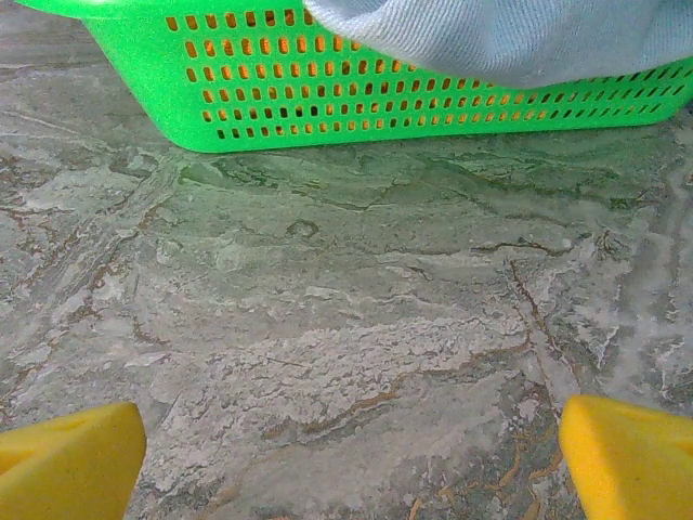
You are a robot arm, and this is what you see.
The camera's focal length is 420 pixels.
Tell me the distance between the camera and the green basket located at (325, 103). (in mm) Reply in plain English.
Answer: Maybe 200 mm.
